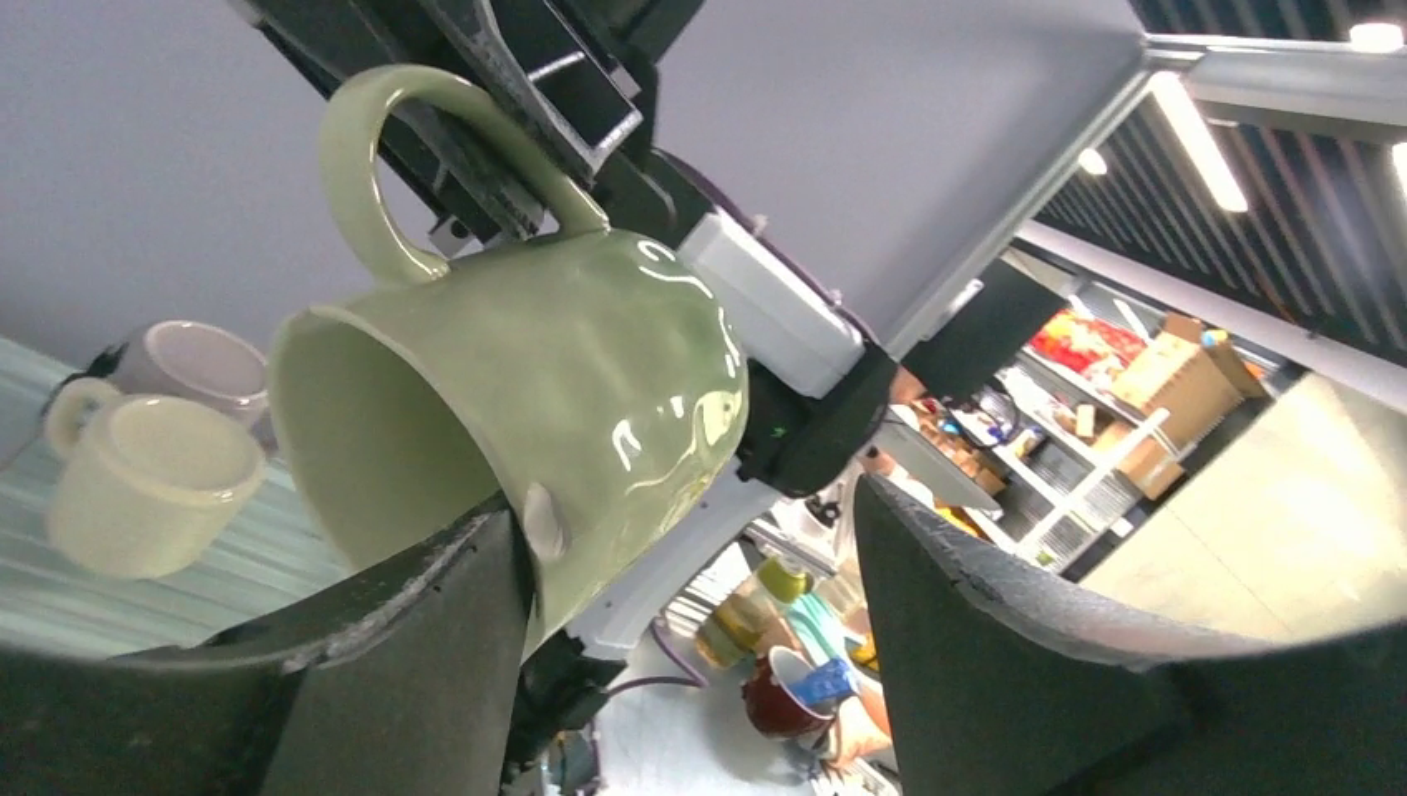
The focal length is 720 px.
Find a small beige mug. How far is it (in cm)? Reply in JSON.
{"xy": [163, 473], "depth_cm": 43.6}
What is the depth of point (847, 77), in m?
0.74
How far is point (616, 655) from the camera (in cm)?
55.7
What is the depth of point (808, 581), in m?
0.99
